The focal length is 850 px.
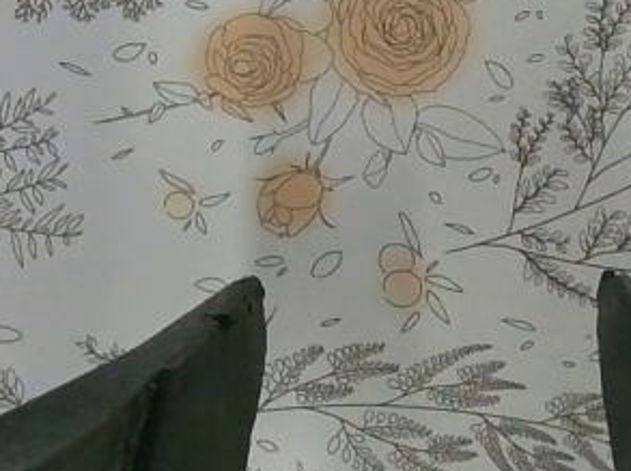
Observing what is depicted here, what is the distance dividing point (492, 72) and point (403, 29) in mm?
27

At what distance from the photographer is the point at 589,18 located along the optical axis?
229mm

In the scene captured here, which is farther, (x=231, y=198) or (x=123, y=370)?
(x=231, y=198)

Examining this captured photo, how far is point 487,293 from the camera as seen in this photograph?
0.228m

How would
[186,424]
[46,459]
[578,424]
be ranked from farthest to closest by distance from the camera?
[578,424], [186,424], [46,459]

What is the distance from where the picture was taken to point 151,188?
23.5 centimetres

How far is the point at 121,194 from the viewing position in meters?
0.235

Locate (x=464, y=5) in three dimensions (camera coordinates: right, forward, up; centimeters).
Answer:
(4.2, 23.2, 6.5)

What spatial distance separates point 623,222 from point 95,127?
14.6 cm

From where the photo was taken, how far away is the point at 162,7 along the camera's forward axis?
23.7 centimetres

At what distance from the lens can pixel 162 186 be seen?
0.235 metres

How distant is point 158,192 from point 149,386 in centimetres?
13.8

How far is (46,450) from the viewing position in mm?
82

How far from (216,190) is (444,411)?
3.37 inches

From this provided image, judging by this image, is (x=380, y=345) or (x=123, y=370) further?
(x=380, y=345)

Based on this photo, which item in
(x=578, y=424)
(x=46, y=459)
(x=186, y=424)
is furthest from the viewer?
(x=578, y=424)

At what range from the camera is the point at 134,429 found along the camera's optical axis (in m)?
0.091

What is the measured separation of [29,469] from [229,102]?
16.9 cm

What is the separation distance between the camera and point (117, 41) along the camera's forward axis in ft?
0.779

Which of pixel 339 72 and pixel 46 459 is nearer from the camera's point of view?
pixel 46 459

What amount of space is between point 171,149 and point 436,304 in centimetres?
8.3

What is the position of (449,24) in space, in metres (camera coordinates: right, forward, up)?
(0.037, 0.232, 0.059)

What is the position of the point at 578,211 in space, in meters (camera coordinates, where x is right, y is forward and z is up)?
(0.073, 0.227, 0.006)
